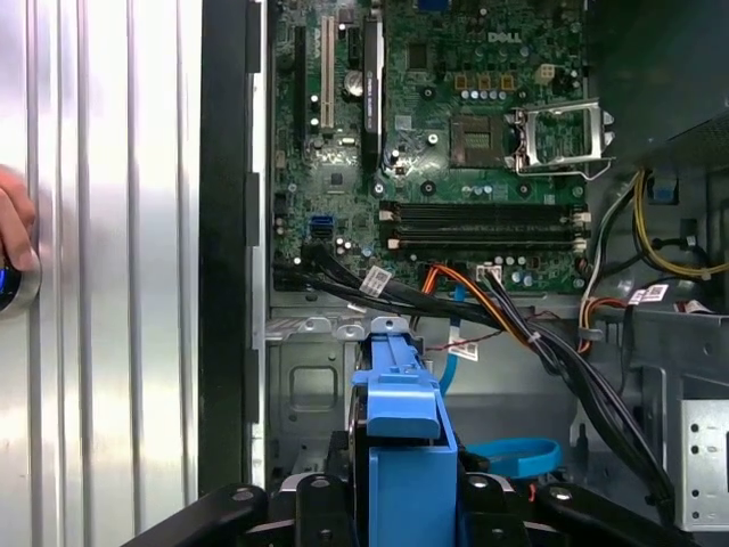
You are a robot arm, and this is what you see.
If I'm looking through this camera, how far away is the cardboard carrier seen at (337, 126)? I can't spot any cardboard carrier.
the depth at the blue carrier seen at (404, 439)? 113 mm.
